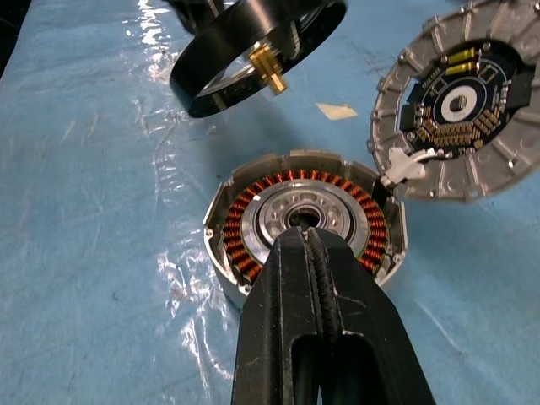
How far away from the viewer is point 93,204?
20.8 centimetres

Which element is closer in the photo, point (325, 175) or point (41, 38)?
point (325, 175)

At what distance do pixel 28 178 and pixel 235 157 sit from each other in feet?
0.475

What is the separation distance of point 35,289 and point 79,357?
0.049 meters

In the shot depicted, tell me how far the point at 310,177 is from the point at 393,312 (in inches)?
4.74

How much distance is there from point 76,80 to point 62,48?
89 mm

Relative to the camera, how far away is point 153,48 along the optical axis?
1.182 ft

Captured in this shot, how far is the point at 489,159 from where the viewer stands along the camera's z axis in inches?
4.86

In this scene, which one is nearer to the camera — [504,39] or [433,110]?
[504,39]

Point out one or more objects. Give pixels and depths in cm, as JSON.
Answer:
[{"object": "dark hub", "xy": [459, 106], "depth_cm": 13.9}]

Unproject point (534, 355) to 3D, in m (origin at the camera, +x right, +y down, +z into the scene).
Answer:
(0.116, 0.064, 0.141)

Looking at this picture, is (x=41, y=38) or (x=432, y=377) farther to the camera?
(x=41, y=38)

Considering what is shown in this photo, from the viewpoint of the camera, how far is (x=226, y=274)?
13.8 centimetres

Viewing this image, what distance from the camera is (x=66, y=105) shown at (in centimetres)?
28.7

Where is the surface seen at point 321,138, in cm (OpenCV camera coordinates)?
(4.2, -5.1, 24.5)

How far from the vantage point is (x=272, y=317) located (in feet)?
0.209

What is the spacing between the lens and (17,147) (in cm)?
25.1

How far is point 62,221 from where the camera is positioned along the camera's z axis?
200mm
